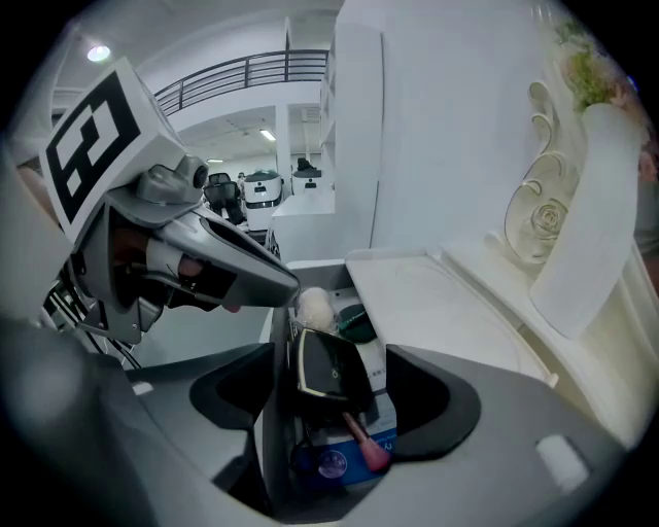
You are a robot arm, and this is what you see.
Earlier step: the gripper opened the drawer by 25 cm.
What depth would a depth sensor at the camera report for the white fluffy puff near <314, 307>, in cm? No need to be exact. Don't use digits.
Eighteen centimetres.

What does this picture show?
A robot gripper's wide-angle view looks into an open drawer of small items on a white vanity table, with another gripper-like device bearing a black-and-white marker on the left and a white vase of flowers on the right.

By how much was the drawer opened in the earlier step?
The drawer was opened by 25 cm.

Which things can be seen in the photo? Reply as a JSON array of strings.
["gripper jaws", "device with a black-and-white marker", "open drawer", "makeup brush", "dark shiny case", "white fluffy item", "white tabletop", "white vase", "flowers", "balcony railing", "ceiling light"]

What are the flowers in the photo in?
The flowers are in the white vase.

